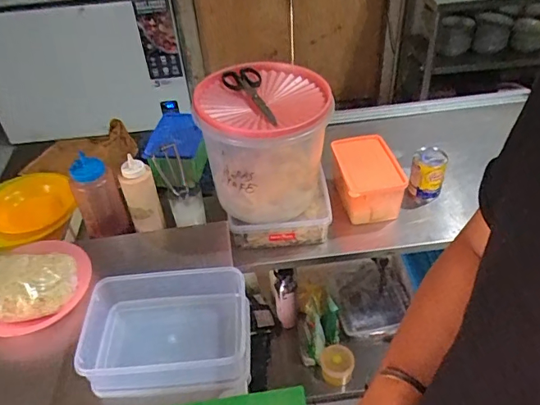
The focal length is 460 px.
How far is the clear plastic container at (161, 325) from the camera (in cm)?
71.6
